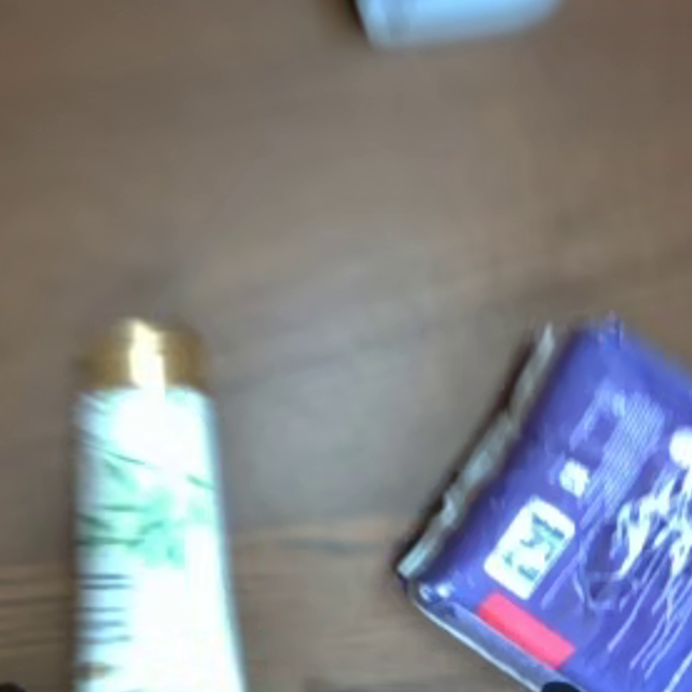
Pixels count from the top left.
1. If this photo were mirrored horizontally, which would appear on the left, the gold cap located at [146, 353] or the purple packet located at [610, 555]?
the purple packet
2. Turning the picture a quarter turn counterclockwise, is the purple packet located at [610, 555] then above or below the gold cap located at [146, 353]?
above
3. In standard image coordinates, where y grows downward, which of the purple packet located at [610, 555] or the gold cap located at [146, 353] has the smaller y value?
the gold cap
4. Turn the image upside down: which of the purple packet located at [610, 555] or the gold cap located at [146, 353] would now appear higher?
the purple packet
